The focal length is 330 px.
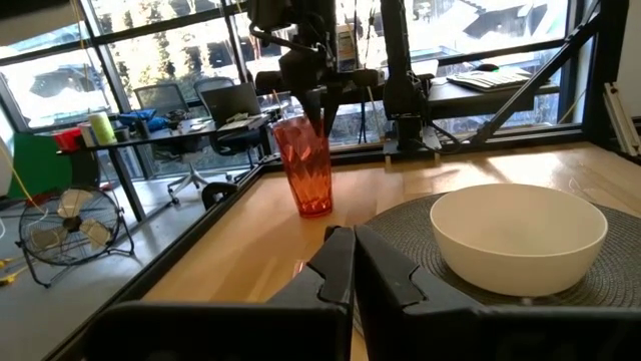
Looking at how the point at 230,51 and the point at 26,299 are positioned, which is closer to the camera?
the point at 26,299

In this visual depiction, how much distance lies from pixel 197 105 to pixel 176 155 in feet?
2.077

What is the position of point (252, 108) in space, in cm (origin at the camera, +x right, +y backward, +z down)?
(-49.7, -227.8, -52.5)

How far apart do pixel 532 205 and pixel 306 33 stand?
0.344 metres

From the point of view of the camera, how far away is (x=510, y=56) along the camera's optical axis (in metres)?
2.804

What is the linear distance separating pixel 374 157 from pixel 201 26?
313.9 centimetres

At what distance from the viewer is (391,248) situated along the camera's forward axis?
85 millimetres

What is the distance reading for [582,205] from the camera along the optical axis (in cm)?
32.1

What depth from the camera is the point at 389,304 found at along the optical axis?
0.216 feet

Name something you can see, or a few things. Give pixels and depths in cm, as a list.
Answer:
- red faceted cup [304,171]: 51.2 cm

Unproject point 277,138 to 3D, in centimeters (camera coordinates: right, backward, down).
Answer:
(-7.1, -50.3, -6.9)

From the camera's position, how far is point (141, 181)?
3.788 m

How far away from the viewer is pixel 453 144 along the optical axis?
703mm

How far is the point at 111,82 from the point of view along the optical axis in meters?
3.477

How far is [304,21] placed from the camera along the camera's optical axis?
40.6 cm

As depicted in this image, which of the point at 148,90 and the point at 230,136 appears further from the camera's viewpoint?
the point at 148,90

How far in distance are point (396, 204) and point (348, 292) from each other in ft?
1.602

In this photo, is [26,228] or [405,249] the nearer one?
[405,249]
